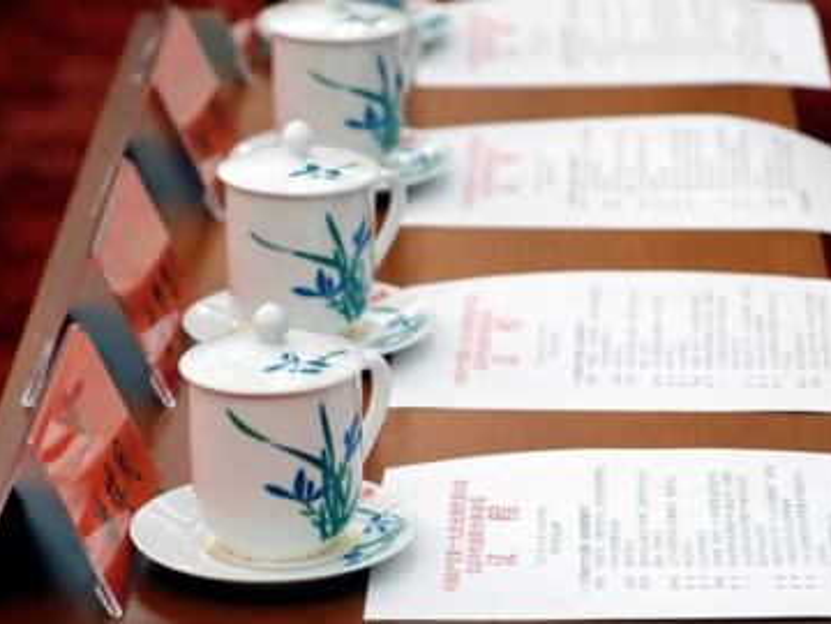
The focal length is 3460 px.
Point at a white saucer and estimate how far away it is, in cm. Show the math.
Location: (195, 541)
Endpoints: (132, 541), (412, 539)
Span in pixels = sqrt((412 - 132)^2 + (541 - 539)^2) = 280 px
Real span: about 14.2 cm
Distance = focal length * real span / span in pixels = 3460 * 14.2 / 280 = 175.5 cm
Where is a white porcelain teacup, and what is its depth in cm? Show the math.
Location: (280, 437)
Endpoints: (266, 562), (285, 313)
Span in pixels = sqrt((285 - 266)^2 + (562 - 313)^2) = 250 px
Real span: about 12.4 cm
Distance = focal length * real span / span in pixels = 3460 * 12.4 / 250 = 171.6 cm
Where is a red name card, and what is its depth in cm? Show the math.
Location: (93, 458)
Endpoints: (68, 329), (118, 611)
Span in pixels = sqrt((118 - 68)^2 + (611 - 329)^2) = 286 px
Real span: about 14.3 cm
Distance = focal length * real span / span in pixels = 3460 * 14.3 / 286 = 173.0 cm
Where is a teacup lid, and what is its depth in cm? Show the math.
Location: (271, 359)
Endpoints: (178, 364), (361, 354)
Span in pixels = sqrt((361 - 178)^2 + (364 - 354)^2) = 183 px
Real span: about 9.1 cm
Distance = focal length * real span / span in pixels = 3460 * 9.1 / 183 = 172.1 cm
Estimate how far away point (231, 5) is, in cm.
270.4
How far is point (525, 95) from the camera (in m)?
2.618
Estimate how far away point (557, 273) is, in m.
2.202
